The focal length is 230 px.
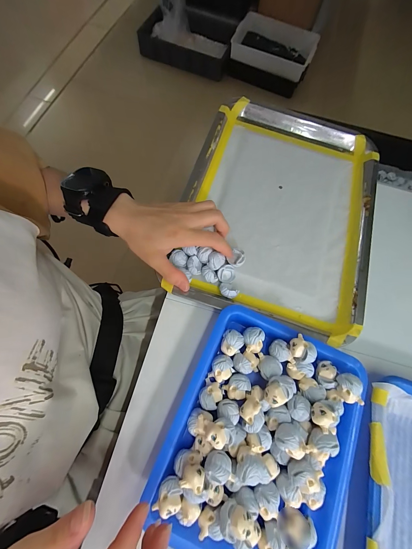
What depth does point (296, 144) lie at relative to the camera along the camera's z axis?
39.1 cm

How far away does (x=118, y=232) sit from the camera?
0.28 m

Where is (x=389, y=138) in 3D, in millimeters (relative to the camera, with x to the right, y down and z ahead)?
(436, -325, 558)

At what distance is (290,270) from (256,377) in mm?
144

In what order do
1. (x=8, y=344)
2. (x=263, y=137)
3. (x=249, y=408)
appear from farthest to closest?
1. (x=263, y=137)
2. (x=249, y=408)
3. (x=8, y=344)

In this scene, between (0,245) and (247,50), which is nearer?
(0,245)

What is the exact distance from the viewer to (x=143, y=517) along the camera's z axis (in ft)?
0.52

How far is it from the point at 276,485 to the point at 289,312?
17.6 cm

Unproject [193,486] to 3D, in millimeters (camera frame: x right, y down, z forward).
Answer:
(-11, 180, 199)

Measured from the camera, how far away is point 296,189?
14.06 inches

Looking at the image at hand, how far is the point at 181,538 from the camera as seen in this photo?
0.20m

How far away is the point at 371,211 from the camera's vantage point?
0.34 meters

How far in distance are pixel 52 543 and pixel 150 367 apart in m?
0.14

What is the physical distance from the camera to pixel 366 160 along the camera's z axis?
14.99 inches

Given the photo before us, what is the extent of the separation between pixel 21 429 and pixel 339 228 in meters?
0.42

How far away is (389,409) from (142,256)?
0.34 m

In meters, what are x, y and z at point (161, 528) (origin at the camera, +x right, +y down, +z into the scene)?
(-0.031, 0.177, 0.164)

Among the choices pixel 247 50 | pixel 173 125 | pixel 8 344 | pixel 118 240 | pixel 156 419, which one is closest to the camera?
pixel 8 344

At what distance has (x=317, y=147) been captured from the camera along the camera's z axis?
39.5cm

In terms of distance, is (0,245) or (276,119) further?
(276,119)

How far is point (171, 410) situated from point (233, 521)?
10.3cm

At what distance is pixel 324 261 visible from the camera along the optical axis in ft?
1.07

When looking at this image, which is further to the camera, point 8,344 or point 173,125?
point 173,125
